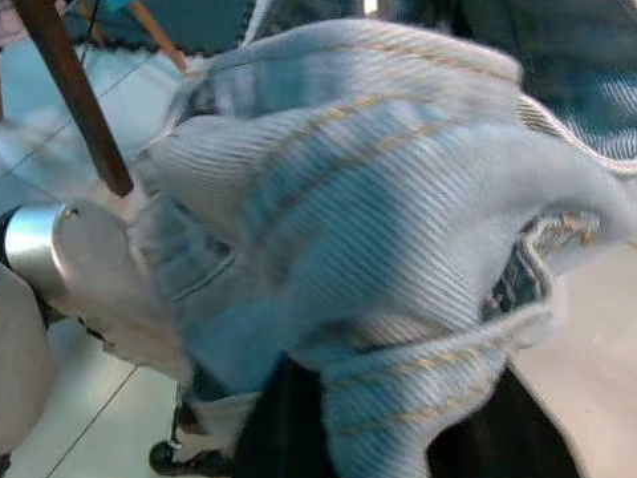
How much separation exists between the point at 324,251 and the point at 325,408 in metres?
0.02

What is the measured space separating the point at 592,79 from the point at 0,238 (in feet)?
1.13

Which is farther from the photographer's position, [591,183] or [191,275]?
[191,275]

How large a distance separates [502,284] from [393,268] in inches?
0.84

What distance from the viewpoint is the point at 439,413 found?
61mm

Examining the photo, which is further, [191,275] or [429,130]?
[191,275]

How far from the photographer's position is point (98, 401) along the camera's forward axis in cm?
96.2

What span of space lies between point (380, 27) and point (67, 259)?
0.31 metres

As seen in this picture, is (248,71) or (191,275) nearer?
(248,71)

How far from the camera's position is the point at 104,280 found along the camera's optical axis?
1.170 ft

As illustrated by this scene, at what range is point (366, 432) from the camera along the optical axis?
2.42 inches

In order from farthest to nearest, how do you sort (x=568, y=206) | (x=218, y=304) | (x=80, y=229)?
(x=80, y=229)
(x=218, y=304)
(x=568, y=206)

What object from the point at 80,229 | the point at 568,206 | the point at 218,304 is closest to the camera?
the point at 568,206

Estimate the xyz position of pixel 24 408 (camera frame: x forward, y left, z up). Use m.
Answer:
(0.284, 0.152, -0.088)

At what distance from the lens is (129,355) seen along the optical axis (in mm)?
412

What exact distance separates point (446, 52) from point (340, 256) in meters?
0.03

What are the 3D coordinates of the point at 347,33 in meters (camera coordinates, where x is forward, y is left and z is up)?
(0.072, -0.004, 0.027)

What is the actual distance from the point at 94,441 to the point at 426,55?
1006 millimetres

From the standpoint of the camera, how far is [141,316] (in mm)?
380

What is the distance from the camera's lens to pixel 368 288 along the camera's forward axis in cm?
6.2

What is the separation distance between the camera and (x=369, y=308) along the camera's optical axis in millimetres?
63

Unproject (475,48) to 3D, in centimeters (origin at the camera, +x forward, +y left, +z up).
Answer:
(7.3, -2.1, 2.6)

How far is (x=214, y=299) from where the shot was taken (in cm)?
12.5
